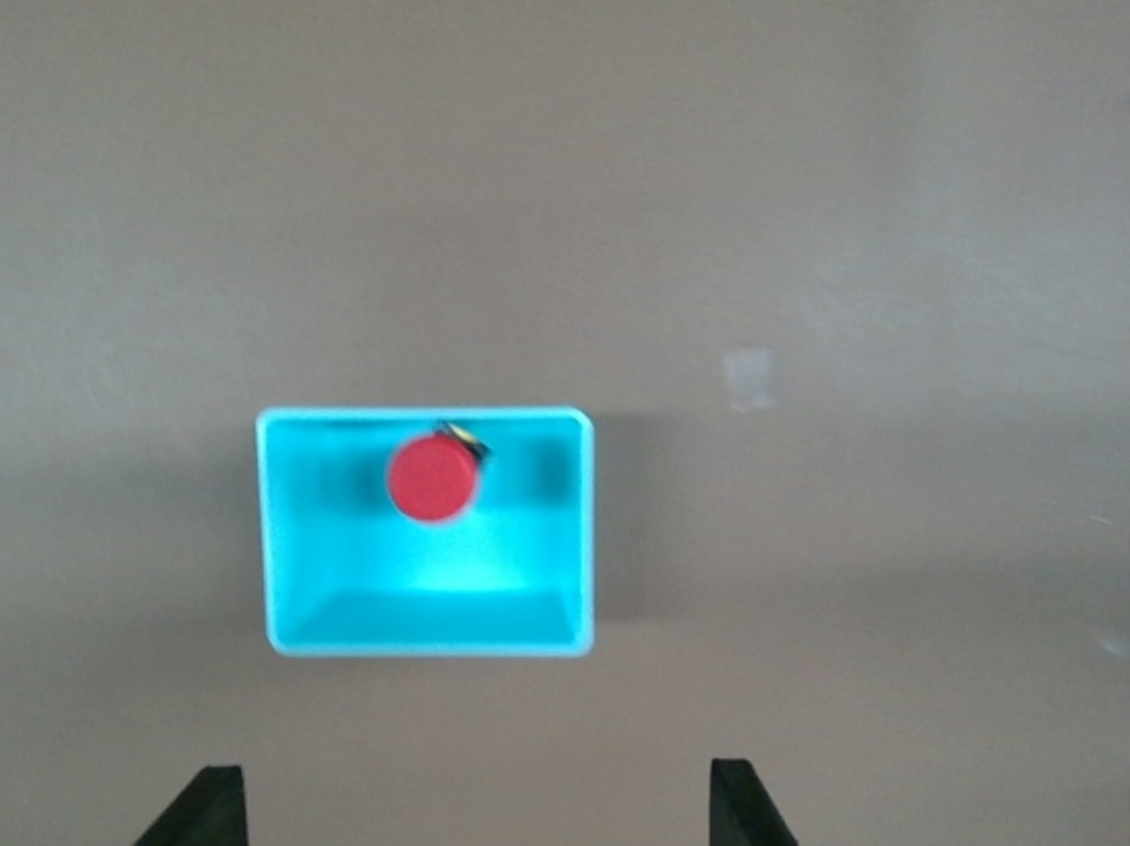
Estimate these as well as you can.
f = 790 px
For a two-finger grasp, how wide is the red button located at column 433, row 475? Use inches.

1.5 in.

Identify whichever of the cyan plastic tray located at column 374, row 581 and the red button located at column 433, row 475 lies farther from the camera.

The cyan plastic tray.

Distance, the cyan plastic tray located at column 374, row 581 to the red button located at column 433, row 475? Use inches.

4.2 in.

